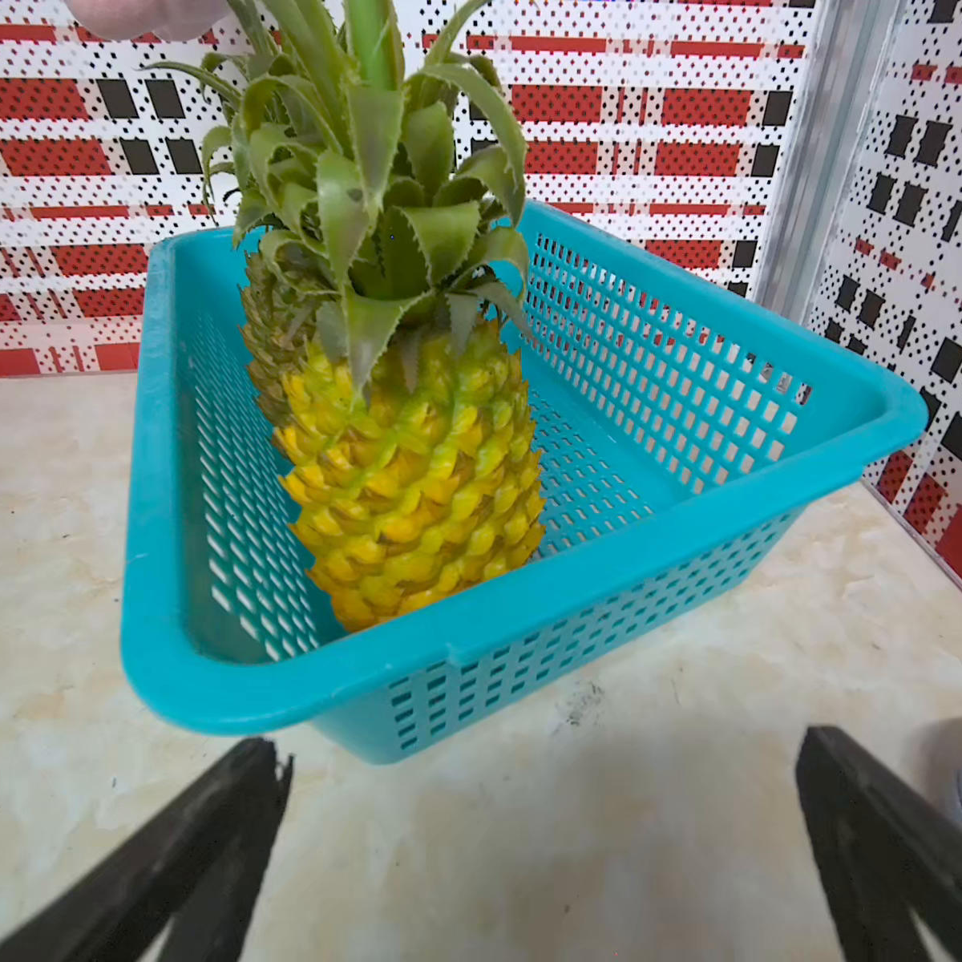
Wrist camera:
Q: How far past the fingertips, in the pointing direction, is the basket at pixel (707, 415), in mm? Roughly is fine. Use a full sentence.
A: Moving straight along its axis, the tool tip reaches the level of the basket after 213 mm.
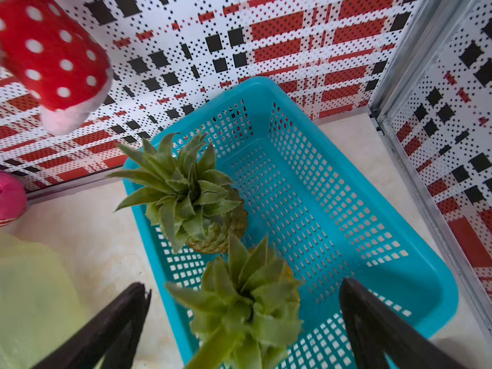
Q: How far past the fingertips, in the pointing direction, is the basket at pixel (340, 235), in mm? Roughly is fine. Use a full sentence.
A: Moving straight along its axis, the tool tip reaches the level of the basket after 185 mm.
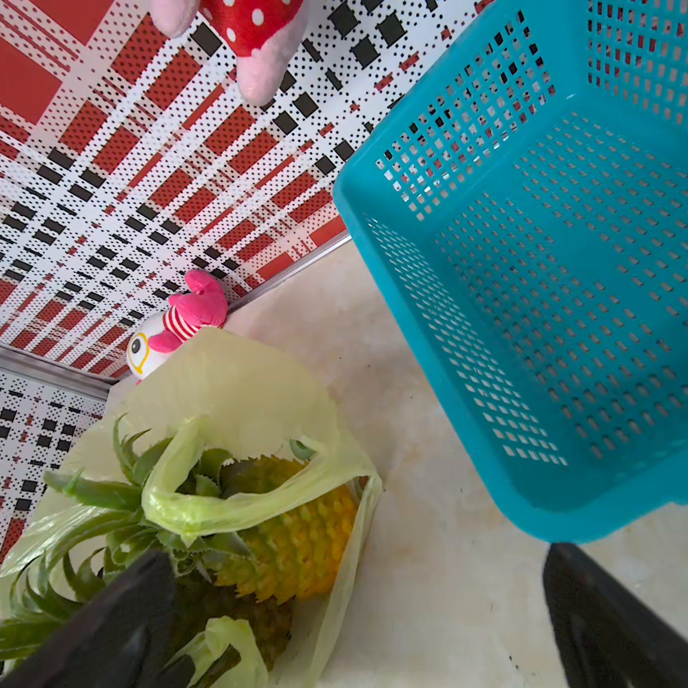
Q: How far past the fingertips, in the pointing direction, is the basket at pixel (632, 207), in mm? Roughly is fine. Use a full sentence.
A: Moving straight along its axis, the tool tip reaches the level of the basket after 267 mm.
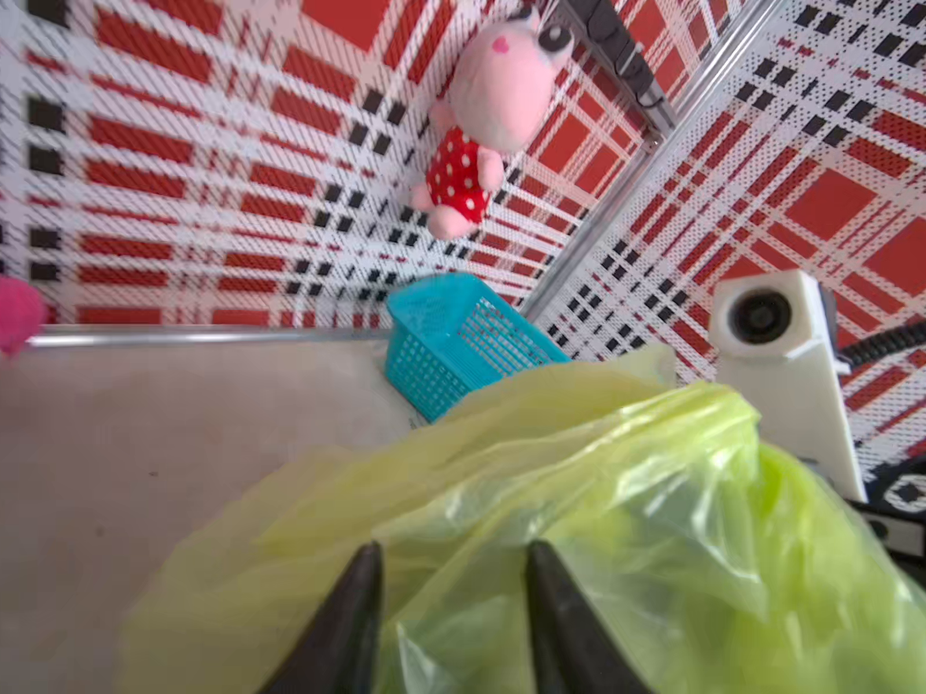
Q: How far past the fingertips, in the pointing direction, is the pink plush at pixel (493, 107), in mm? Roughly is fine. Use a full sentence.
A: Moving straight along its axis, the tool tip reaches the level of the pink plush at pixel (493, 107) after 334 mm.
